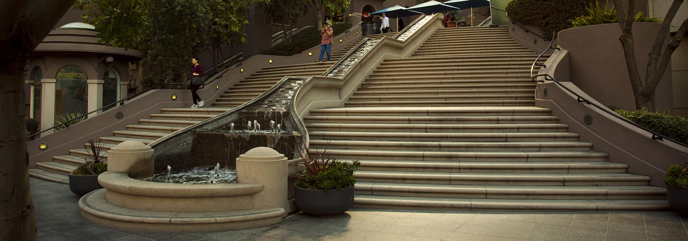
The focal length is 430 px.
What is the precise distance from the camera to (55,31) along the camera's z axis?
16156mm

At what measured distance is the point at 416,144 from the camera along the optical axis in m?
8.98

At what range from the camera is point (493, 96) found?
1245 cm

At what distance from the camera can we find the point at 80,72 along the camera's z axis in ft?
56.0

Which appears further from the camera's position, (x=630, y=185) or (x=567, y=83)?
(x=567, y=83)

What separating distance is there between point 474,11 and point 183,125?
111 ft

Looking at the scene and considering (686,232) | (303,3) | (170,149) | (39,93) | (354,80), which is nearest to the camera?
(686,232)

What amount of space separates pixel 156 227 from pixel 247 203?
126cm

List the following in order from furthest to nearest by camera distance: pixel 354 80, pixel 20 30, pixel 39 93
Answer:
pixel 39 93
pixel 354 80
pixel 20 30

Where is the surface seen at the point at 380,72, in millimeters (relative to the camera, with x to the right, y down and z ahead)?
(1327, -1754, 15820)

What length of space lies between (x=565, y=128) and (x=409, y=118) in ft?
11.2

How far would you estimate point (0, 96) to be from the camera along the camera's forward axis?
12.1 feet

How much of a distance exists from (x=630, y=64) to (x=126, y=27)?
421 inches

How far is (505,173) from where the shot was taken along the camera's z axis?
8031 millimetres

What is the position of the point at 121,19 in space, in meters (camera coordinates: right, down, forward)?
(-4.13, -1.87, 8.02)

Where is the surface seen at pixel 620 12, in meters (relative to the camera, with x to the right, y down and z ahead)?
(6.35, -2.47, 9.93)

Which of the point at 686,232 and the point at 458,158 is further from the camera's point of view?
the point at 458,158

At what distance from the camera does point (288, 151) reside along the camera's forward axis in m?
9.03

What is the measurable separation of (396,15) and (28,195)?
28918 mm

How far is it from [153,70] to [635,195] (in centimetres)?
2730

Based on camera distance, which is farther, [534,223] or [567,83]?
[567,83]

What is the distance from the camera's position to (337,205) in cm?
653

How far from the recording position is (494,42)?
18922 mm
